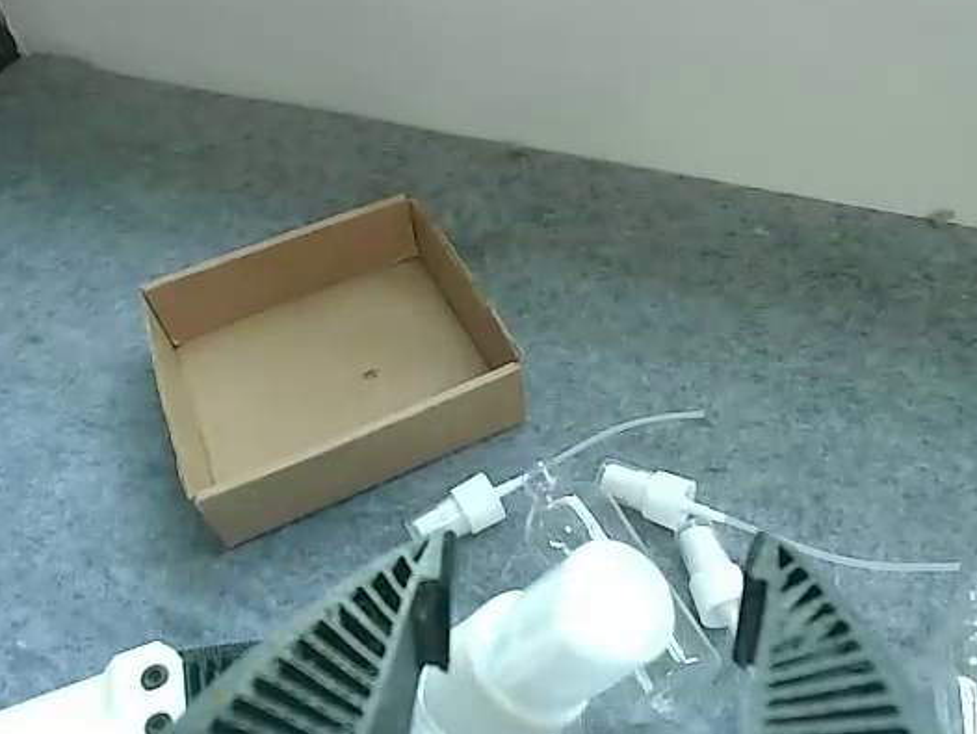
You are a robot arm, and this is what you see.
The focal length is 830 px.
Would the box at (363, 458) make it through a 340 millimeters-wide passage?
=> yep
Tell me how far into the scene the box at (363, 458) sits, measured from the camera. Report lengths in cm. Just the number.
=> 37.3
